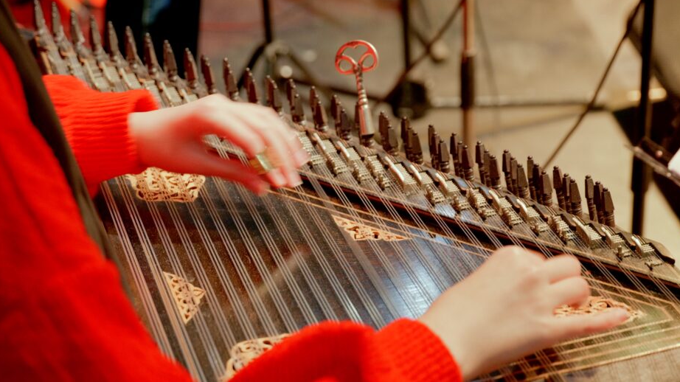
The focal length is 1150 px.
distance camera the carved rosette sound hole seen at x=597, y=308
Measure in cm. 90.6
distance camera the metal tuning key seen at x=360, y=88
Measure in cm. 110.5
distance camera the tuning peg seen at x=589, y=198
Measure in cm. 101.7
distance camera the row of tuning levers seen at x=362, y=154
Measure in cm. 108.4
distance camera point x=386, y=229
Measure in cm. 99.1
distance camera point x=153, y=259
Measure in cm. 95.4
